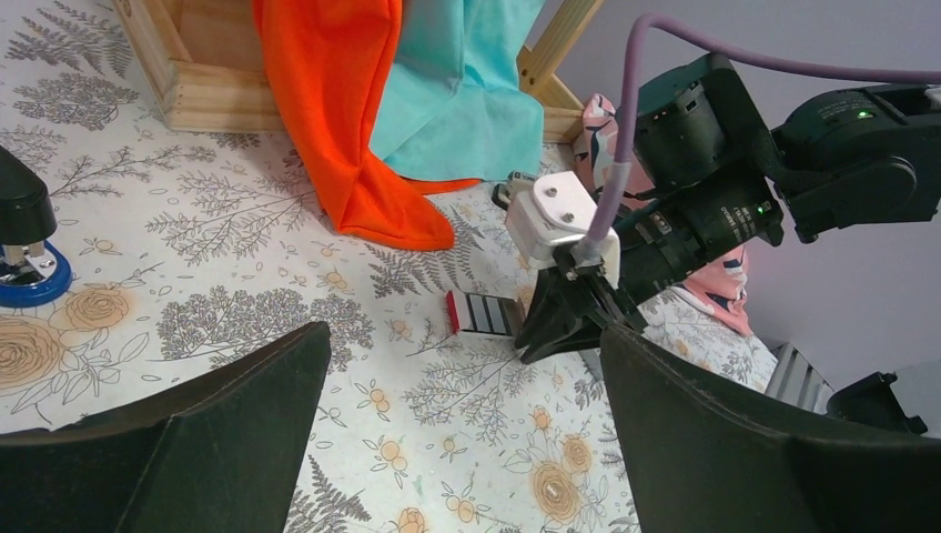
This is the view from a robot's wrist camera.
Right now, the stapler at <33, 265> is 9.6 inches from the gripper tips.
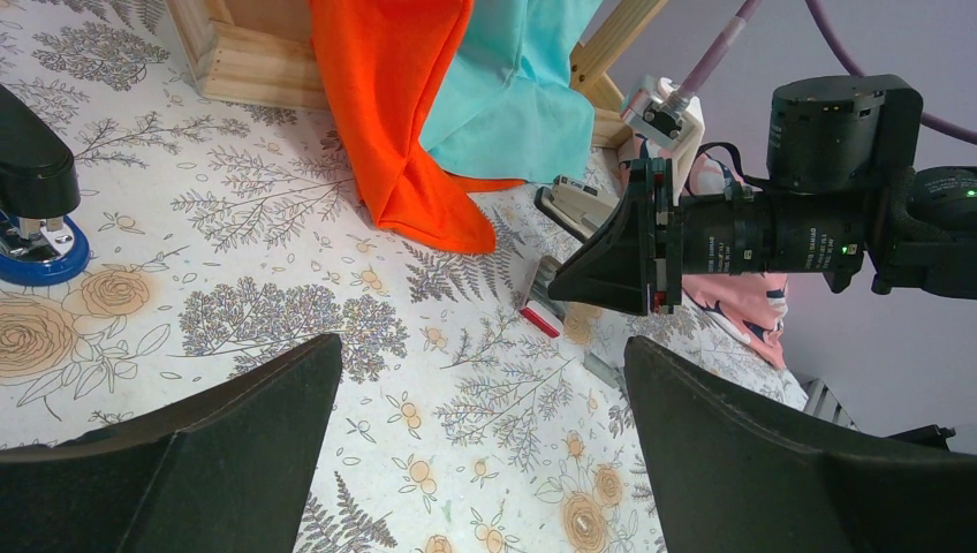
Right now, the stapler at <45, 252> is 8.6 inches from the gripper tips.
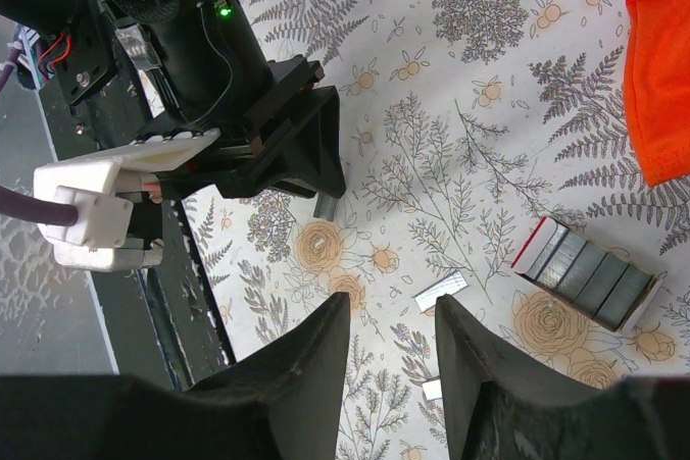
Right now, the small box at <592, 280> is 6.2 inches from the gripper tips.
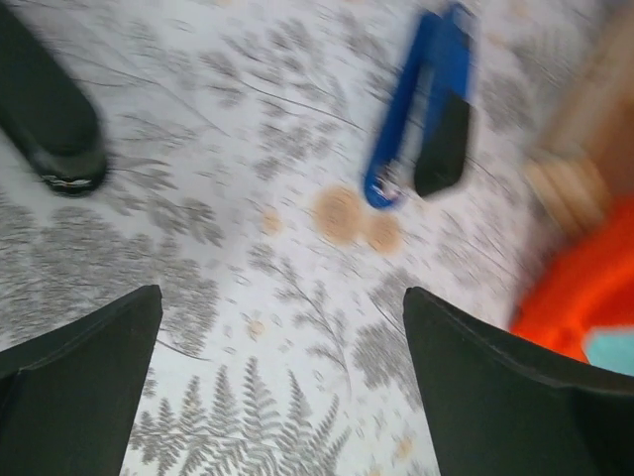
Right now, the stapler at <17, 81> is 4.9 inches from the gripper tips.
